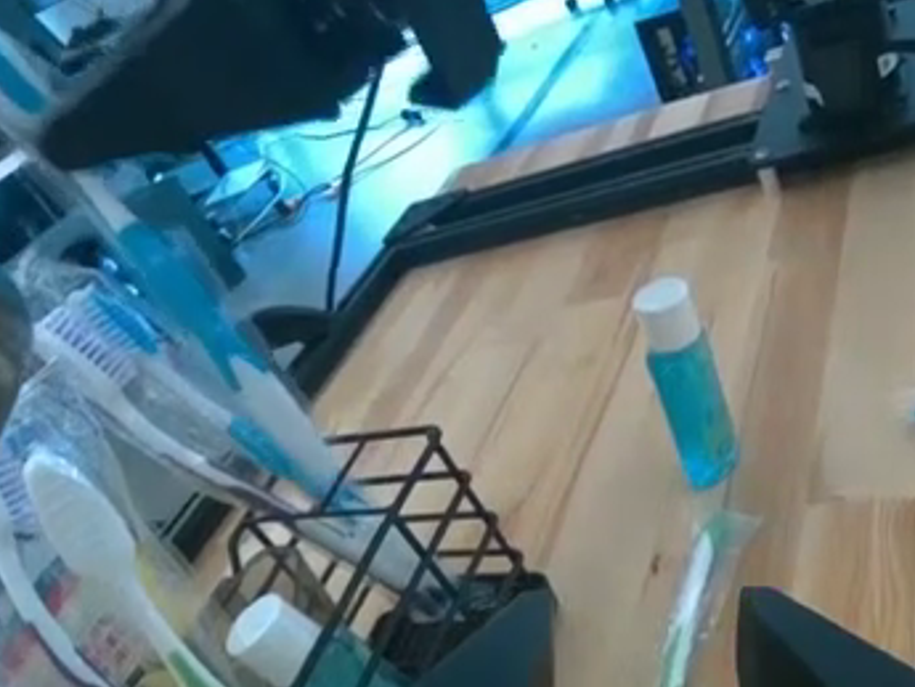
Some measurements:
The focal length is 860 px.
Quick one: lateral offset from the jaws to the small blue bottle near 680,346 in centimetres? Answer in JSON. Count right as positive. -> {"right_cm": 2.9}
Looking at the gripper, is the toothbrush near 88,537 off to its left or its right? Answer in JSON. -> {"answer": "left"}
How far forward of the tool tip is the toothbrush near 88,537, along the tool axis in centimetres? Answer in JSON. -> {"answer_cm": 6.8}
Would the small blue bottle near 680,346 remain out ahead of the end effector after it moves 10 centimetres forward? Answer in JSON. -> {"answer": true}
